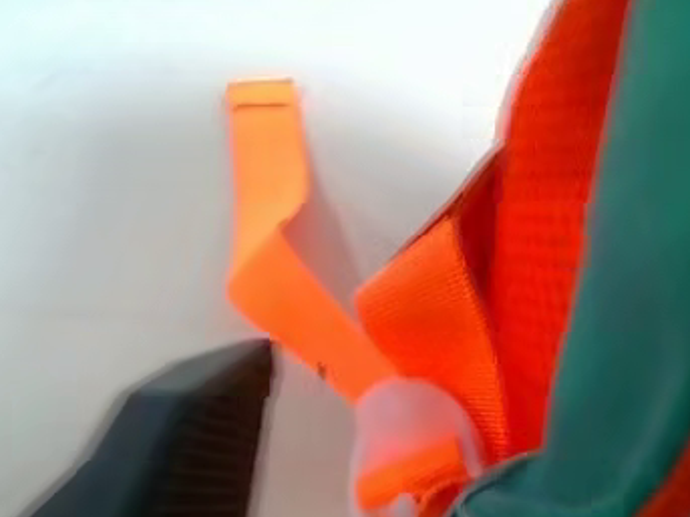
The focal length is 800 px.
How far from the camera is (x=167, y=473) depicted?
7.0 cm

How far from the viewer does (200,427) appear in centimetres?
7.6

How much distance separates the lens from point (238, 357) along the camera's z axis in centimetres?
9.6

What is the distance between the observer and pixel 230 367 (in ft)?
0.296
